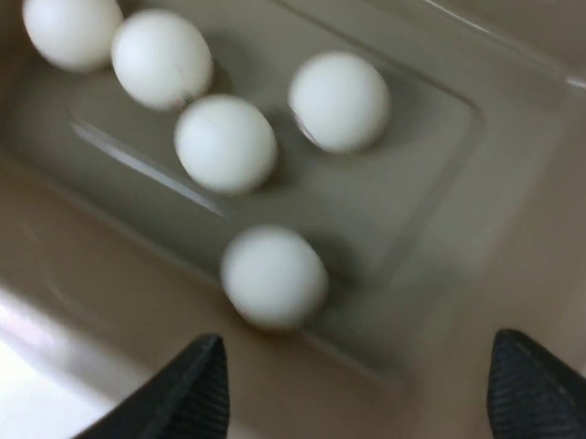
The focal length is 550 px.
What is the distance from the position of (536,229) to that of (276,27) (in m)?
0.146

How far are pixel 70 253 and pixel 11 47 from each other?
119mm

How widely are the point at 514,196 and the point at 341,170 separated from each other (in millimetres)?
75

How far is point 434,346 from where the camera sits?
9.03 inches

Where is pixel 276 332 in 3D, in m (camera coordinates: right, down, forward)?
(-0.007, 0.047, 0.232)

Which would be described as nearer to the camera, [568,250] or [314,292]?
[568,250]

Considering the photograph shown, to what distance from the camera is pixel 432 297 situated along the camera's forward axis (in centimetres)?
23.2

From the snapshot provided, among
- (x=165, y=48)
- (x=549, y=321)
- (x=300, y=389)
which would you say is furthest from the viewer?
(x=165, y=48)

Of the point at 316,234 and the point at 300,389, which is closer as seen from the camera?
the point at 300,389

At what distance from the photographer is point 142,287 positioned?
21.5 cm

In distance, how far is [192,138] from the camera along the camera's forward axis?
0.217 metres

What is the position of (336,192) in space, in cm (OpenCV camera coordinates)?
(1.9, -1.2, 24.5)

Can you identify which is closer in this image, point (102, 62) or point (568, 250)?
point (568, 250)

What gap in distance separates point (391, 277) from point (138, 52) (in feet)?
0.455

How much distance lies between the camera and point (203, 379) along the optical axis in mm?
101

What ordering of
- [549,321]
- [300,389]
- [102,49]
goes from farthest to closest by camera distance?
[102,49], [300,389], [549,321]

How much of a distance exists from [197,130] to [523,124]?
0.452 feet

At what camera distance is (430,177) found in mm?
239

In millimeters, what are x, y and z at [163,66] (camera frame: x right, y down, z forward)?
(-52, -62, 229)

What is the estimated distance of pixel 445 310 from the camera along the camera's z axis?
0.230 metres

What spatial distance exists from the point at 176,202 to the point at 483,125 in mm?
141

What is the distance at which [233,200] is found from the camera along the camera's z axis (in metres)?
0.252

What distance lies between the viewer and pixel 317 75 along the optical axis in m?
0.216
